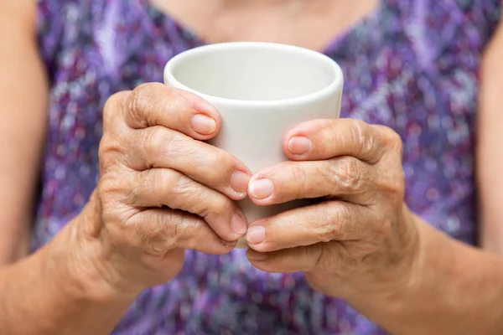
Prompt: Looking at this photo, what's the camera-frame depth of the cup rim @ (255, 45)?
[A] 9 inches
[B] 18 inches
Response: [B] 18 inches

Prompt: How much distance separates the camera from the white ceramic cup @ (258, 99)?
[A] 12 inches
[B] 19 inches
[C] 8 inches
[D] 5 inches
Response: [B] 19 inches

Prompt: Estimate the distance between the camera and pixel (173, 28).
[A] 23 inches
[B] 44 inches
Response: [A] 23 inches

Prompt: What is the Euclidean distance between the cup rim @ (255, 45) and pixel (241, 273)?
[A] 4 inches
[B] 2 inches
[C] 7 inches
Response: [C] 7 inches

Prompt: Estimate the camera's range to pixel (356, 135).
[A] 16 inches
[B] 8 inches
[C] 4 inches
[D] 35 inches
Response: [A] 16 inches

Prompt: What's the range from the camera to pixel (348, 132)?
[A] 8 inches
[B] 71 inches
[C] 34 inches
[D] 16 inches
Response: [D] 16 inches

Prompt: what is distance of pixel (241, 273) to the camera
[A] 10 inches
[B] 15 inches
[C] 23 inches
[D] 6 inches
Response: [C] 23 inches

